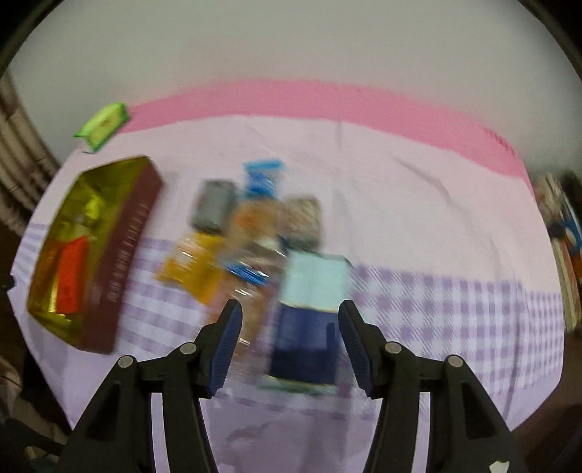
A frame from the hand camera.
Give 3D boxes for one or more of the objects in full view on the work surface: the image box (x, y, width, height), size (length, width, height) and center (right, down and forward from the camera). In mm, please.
1. blue packet: [244, 159, 39, 40], [69, 39, 21], [-30, -68, 237] mm

